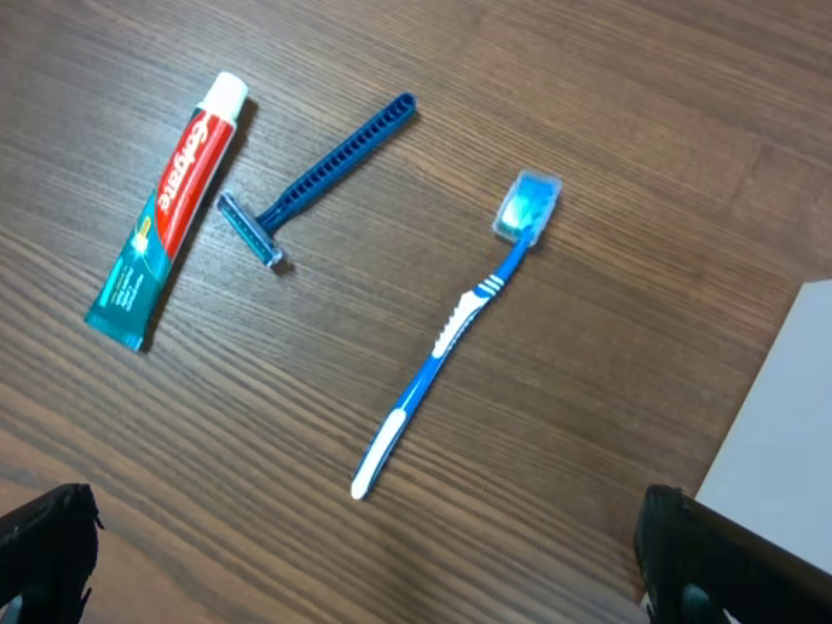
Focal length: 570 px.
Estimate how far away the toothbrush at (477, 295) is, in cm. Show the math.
Real span ≈ 18.1 cm
Opposite edges: (366, 493), (544, 177)
Span in the image = sqrt((544 - 366)^2 + (493 - 177)^2) = 363 px
Depth = focal length * real span / span in the image = 570 * 18.1 / 363 = 28.4 cm
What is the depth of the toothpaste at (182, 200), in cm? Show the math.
Real span ≈ 14.3 cm
Opposite edges: (111, 336), (243, 84)
Span in the image = sqrt((243 - 111)^2 + (336 - 84)^2) = 284 px
Depth = focal length * real span / span in the image = 570 * 14.3 / 284 = 28.7 cm
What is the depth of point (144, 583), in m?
0.279
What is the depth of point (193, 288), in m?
0.290
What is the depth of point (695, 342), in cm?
28.6
